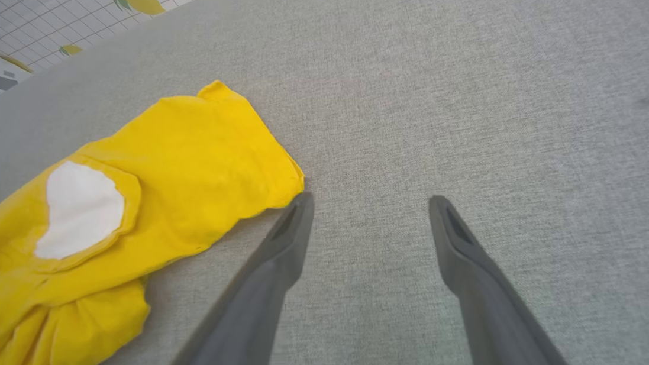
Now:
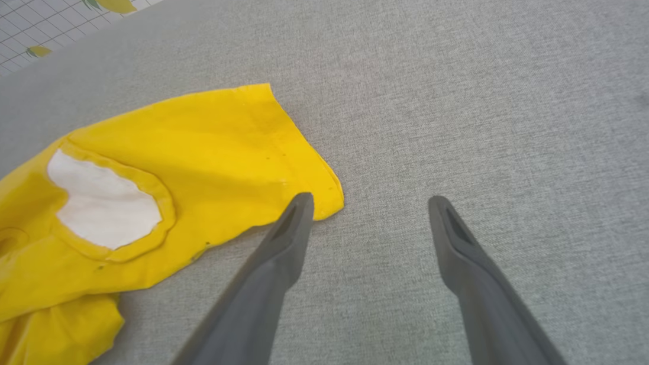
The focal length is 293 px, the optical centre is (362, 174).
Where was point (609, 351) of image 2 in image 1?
out of view
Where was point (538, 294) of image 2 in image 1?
[589, 293]
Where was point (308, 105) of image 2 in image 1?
[345, 97]
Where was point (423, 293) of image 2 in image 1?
hidden
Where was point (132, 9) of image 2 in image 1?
[161, 10]
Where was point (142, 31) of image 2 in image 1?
[177, 27]
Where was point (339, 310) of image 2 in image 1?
[379, 303]
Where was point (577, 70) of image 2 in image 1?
[626, 65]
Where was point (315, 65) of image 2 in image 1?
[351, 59]
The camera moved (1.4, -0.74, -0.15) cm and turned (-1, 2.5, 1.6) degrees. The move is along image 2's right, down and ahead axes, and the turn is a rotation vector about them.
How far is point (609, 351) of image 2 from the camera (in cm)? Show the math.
Same point in image 1: out of view, so can't triangulate
Depth: about 11.4 cm
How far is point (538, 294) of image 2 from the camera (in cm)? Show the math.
Same point in image 1: (589, 293)
Lens distortion: small
Corrected for the turn = (589, 293) rotated by (1, -2.5, -1.6) degrees = (571, 277)
Disparity in x = 571 - 538 = 33 px
Pixels from centre = 571 - 362 = 209 px
Depth = (focal length * move right - pixels from centre * move ahead) / disparity = (293 * 1.4 - 209 * (-0.15)) / 33 = (410.2 - (-31.35)) / 33 = 441.55 / 33 = 13.4 cm
